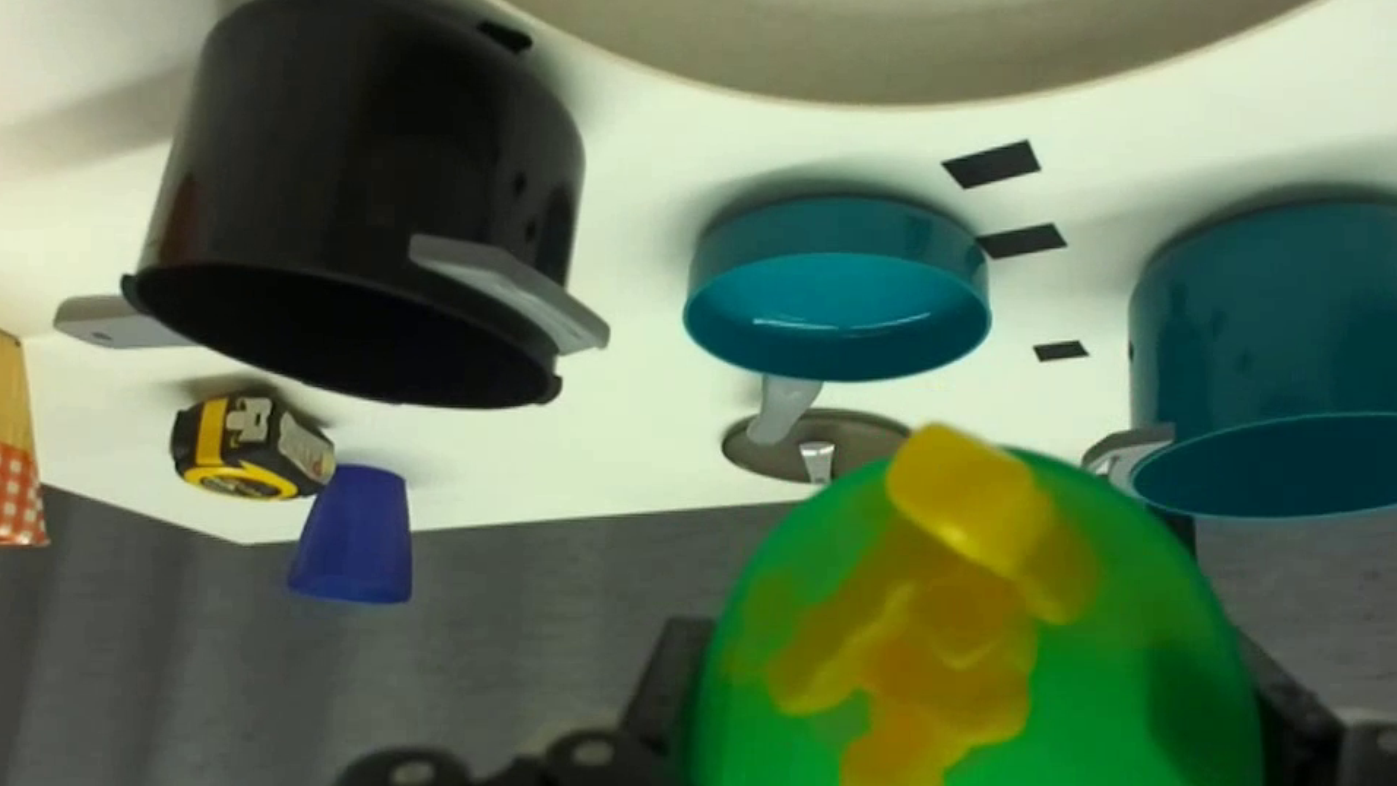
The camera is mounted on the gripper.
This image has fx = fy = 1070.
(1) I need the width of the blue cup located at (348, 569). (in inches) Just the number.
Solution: 2.3
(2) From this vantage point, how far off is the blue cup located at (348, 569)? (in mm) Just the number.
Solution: 591
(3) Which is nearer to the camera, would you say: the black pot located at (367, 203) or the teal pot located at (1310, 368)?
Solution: black pot
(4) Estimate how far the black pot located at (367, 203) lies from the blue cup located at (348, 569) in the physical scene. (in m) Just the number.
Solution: 0.381
